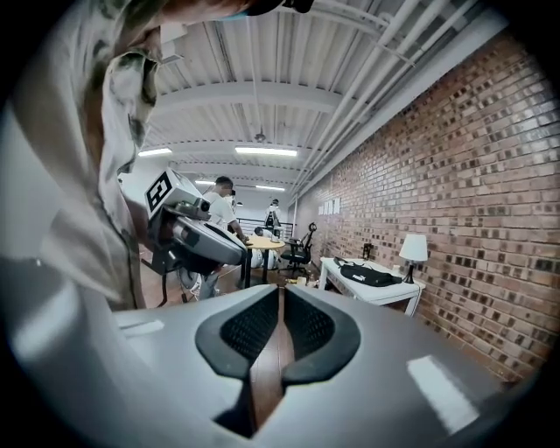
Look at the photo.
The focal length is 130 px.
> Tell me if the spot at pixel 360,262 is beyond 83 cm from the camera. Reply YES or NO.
YES
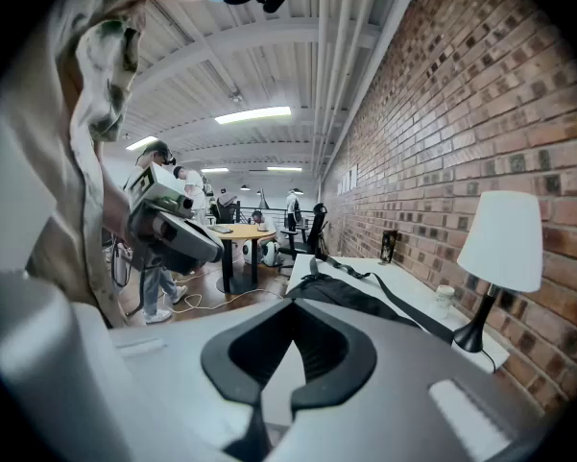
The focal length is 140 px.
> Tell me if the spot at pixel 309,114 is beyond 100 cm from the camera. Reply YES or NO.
YES
